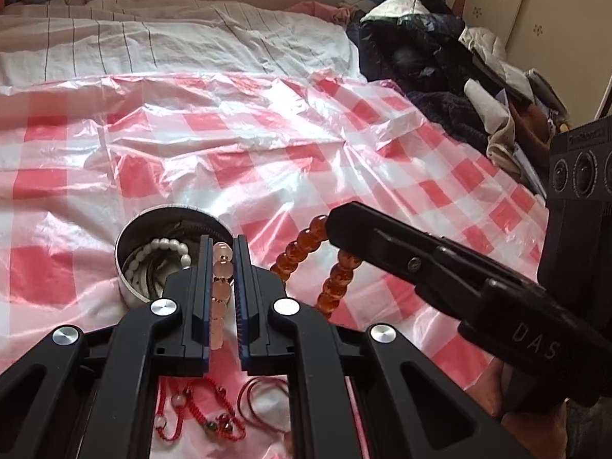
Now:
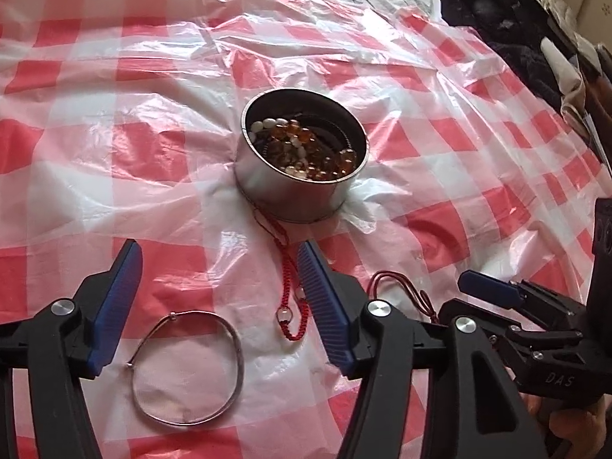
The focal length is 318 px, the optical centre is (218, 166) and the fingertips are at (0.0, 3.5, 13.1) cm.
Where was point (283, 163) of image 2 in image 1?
[157, 280]
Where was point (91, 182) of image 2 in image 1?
out of view
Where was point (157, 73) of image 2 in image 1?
[48, 191]
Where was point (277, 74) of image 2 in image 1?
[166, 178]
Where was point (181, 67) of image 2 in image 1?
[72, 180]
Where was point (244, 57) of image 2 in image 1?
[134, 163]
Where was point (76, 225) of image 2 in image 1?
out of view
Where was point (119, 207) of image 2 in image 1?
[13, 334]
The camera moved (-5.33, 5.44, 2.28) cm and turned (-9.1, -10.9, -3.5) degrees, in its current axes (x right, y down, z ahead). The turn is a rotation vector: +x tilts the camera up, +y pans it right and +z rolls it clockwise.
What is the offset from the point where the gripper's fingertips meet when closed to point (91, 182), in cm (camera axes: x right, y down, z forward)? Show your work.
Match in image 1: out of view, so can't triangulate
Depth by eye ≈ 18.9 cm
Right of the camera ≈ -8.0 cm
Down from the camera ≈ 1.1 cm
Offset = (right, down, depth) − fingertips = (-8.0, 1.1, 18.9) − (0.0, 3.5, 13.1) = (-8.0, -2.4, 5.8) cm
If I closed now, would that point be between the fingertips? no
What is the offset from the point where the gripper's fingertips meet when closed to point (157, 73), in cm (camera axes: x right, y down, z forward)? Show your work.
Match in image 1: (48, 191)
Lens distortion: too large to triangulate
Depth by eye ≈ 28.1 cm
Right of the camera ≈ -5.6 cm
Down from the camera ≈ -8.5 cm
Offset = (right, down, depth) − fingertips = (-5.6, -8.5, 28.1) − (0.0, 3.5, 13.1) = (-5.6, -12.0, 15.0) cm
If I closed now, would that point be between the fingertips? no
